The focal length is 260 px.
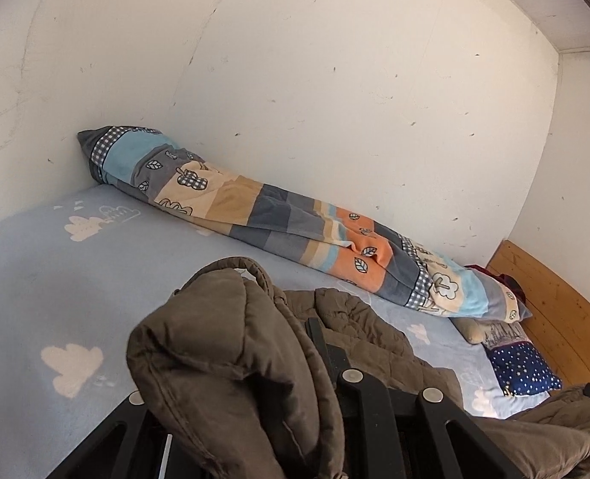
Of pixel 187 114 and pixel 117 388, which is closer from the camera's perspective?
pixel 117 388

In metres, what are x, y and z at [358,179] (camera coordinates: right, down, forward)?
(0.290, -0.276, 1.154)

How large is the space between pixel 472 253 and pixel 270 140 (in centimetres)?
122.8

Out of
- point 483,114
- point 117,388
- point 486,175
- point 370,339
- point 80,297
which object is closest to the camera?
point 117,388

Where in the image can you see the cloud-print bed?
(51, 280)

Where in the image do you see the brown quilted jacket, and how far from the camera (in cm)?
[222, 357], 5.3 cm

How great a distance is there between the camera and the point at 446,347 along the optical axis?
0.67 metres

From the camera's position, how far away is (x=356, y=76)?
0.99 metres

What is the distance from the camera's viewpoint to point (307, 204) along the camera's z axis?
1052 millimetres

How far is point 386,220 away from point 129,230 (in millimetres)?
1074

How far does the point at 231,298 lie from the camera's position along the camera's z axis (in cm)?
7.0

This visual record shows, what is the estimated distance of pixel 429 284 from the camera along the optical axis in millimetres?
780

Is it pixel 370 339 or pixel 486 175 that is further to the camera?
pixel 486 175

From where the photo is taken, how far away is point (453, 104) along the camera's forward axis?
985mm

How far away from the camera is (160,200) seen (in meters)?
0.68

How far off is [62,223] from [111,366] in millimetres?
420

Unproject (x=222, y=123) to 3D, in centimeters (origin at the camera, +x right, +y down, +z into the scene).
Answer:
(-32.5, -53.8, 108.8)

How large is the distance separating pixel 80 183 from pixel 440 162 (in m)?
1.49

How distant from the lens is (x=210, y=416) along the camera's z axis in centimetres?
4.7
